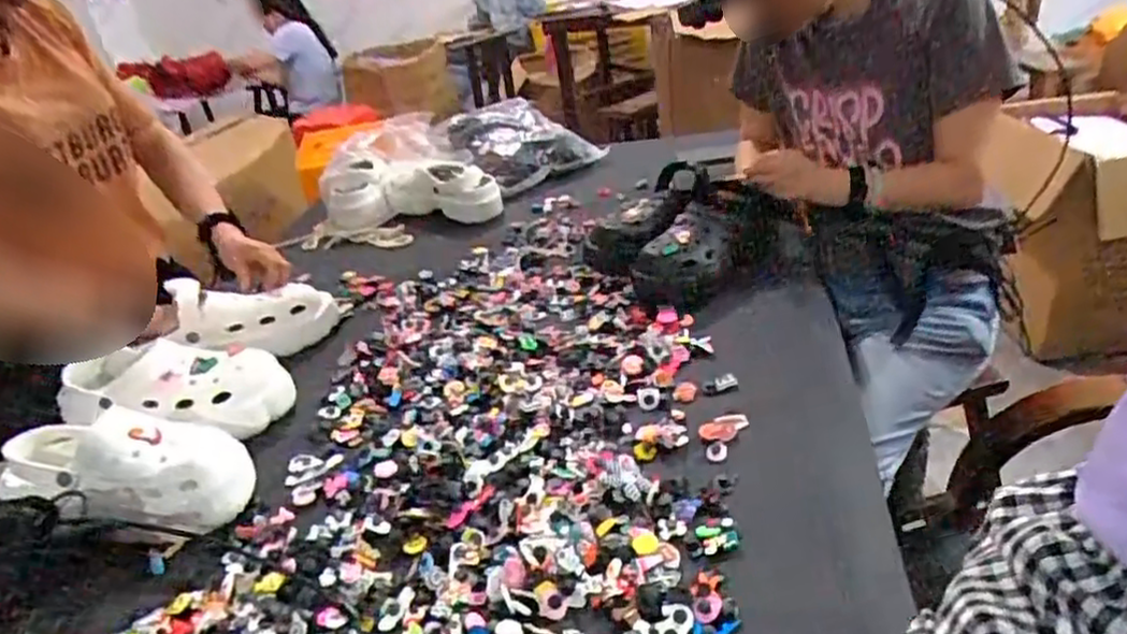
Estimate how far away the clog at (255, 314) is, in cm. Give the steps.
Edge pixels: (177, 316), (340, 321)
Real size ≈ 21.6 cm
Apparent size = sqrt((340 - 177)^2 + (321 - 316)^2) = 163 px
Focal length ≈ 750 px
Depth = focal length * real size / apparent size = 750 * 21.6 / 163 = 99.4 cm
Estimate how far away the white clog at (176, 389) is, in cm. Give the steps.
Edge pixels: (61, 374), (297, 396)
Real size ≈ 28.3 cm
Apparent size = sqrt((297 - 61)^2 + (396 - 374)^2) = 237 px
Depth = focal length * real size / apparent size = 750 * 28.3 / 237 = 89.6 cm
